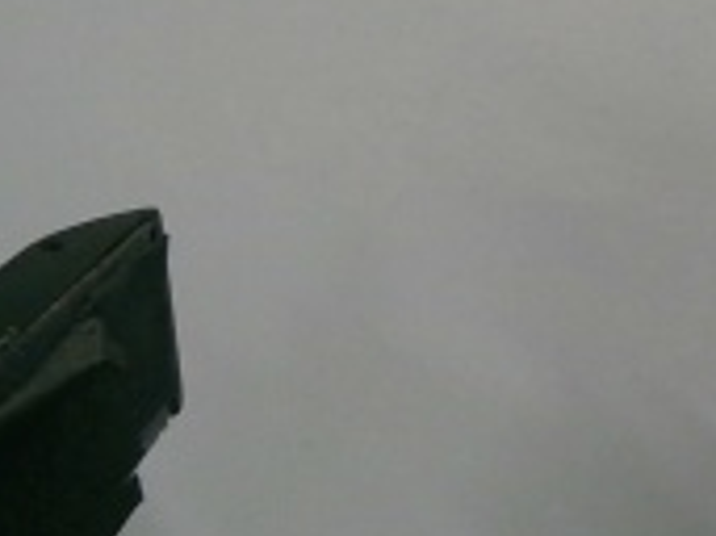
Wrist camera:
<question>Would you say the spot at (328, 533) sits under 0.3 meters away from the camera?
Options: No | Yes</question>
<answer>Yes</answer>
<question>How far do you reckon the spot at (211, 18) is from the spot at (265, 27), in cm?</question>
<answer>1.4 centimeters</answer>
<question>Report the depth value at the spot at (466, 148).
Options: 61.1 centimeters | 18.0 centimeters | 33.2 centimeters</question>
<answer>18.0 centimeters</answer>
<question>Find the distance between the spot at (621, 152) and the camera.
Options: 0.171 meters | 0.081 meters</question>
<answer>0.171 meters</answer>
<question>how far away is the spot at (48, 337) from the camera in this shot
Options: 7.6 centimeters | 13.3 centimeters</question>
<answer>7.6 centimeters</answer>
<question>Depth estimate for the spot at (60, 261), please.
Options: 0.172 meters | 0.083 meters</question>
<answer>0.083 meters</answer>
